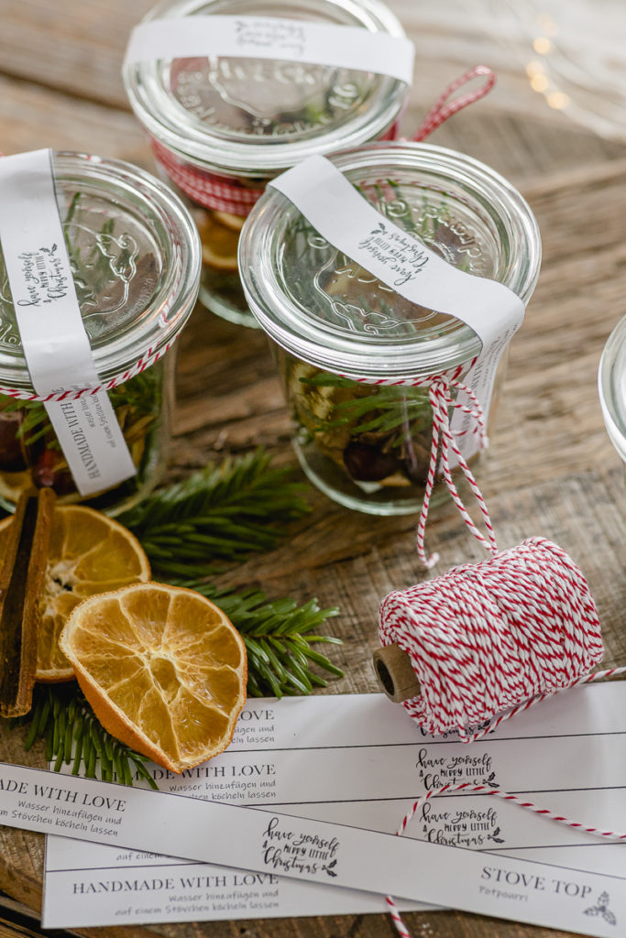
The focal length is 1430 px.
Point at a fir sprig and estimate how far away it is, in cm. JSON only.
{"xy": [216, 515], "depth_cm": 53.2}
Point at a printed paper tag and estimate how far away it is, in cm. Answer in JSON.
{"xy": [406, 271], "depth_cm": 48.1}
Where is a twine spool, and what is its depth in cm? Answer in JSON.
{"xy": [492, 637], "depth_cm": 45.4}
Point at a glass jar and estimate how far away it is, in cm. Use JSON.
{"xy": [378, 318], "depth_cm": 47.6}
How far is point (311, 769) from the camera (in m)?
0.474
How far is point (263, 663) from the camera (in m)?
0.495
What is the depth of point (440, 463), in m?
0.497
